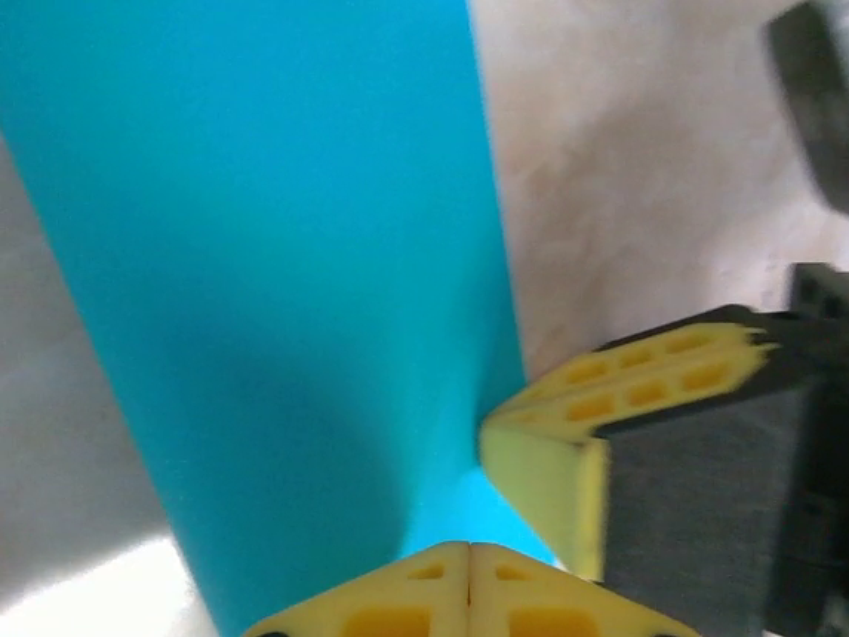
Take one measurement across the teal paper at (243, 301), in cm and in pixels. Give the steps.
Actual size ~ 8.3 cm
Edge pixels: (86, 325), (503, 262)
Size in the image = sqrt((503 - 86)**2 + (325 - 262)**2) = 422 px
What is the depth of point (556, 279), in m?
0.148
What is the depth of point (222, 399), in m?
0.102
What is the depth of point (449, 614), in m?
0.069
